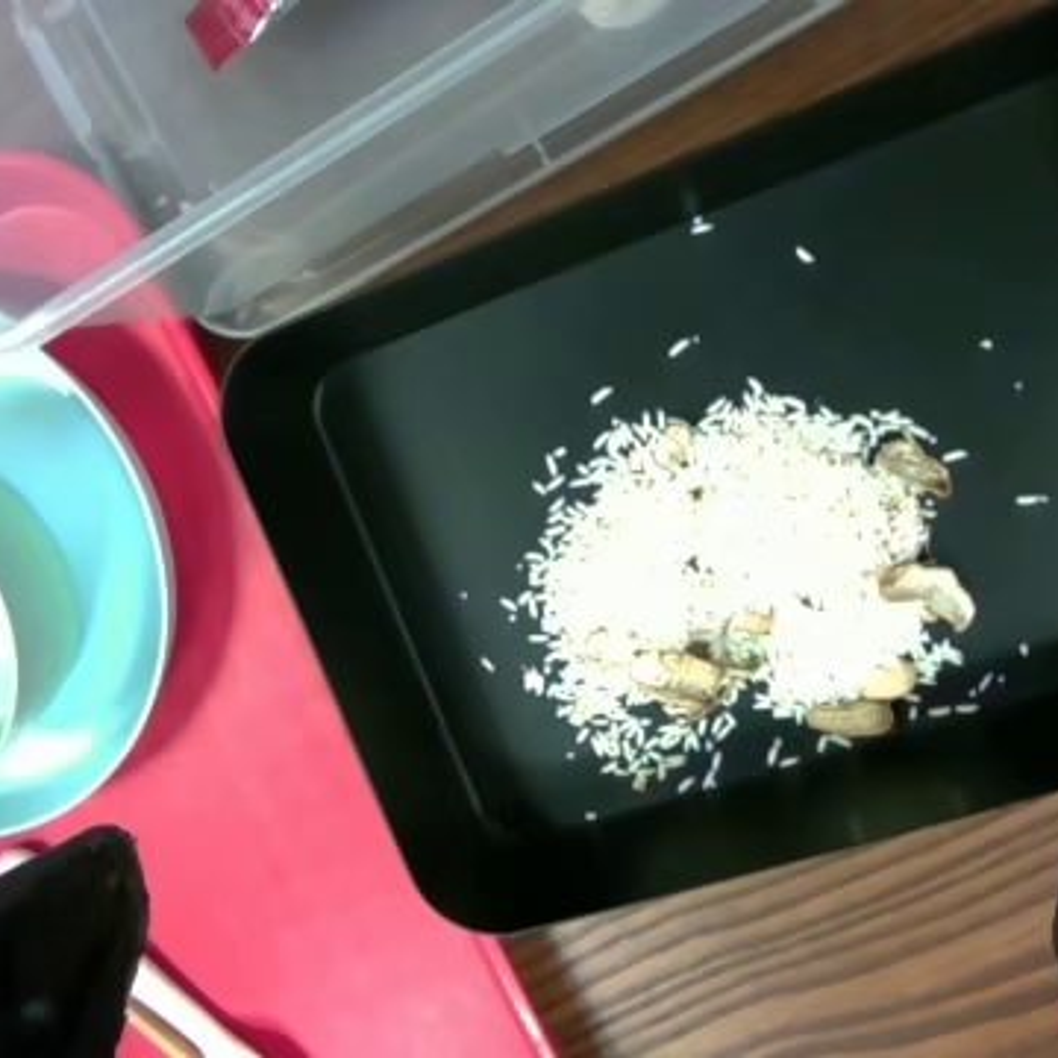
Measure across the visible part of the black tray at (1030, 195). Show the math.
Physical size ≈ 19.6 cm
Edges: (717, 149), (901, 830)
Apparent size = √((901 - 717)² + (830 - 149)²) = 705 px
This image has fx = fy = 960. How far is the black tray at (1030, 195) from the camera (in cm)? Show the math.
Distance = focal length · physical size / apparent size = 960 · 19.6 / 705 = 26.7 cm
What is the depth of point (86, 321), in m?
0.208
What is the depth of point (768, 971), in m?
0.315
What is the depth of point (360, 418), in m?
0.295
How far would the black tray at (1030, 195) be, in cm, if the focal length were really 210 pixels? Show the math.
Distance = focal length · physical size / apparent size = 210 · 19.6 / 705 = 5.8 cm
